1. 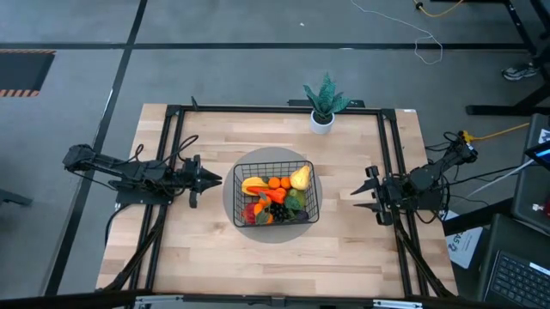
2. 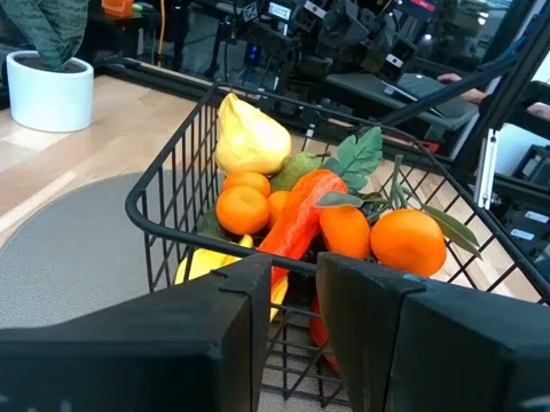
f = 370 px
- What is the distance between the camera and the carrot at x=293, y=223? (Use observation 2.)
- Approximately 26.4 cm.
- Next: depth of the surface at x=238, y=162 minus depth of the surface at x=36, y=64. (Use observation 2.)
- Approximately -10.2 cm.
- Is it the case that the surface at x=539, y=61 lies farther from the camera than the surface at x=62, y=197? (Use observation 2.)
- Yes.
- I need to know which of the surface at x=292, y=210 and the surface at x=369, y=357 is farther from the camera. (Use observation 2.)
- The surface at x=292, y=210.
